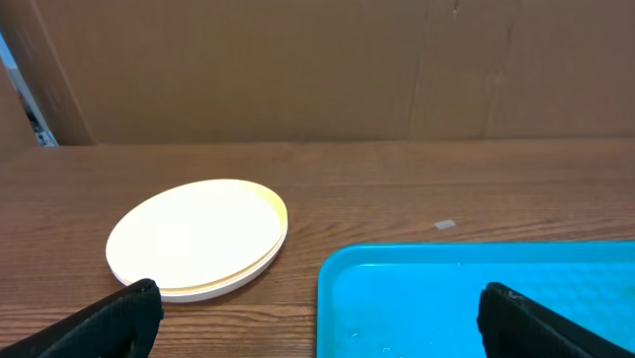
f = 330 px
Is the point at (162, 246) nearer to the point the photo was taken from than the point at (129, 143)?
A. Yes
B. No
A.
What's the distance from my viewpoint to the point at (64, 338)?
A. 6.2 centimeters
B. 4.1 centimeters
A.
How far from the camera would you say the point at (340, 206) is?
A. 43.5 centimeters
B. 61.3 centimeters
A.
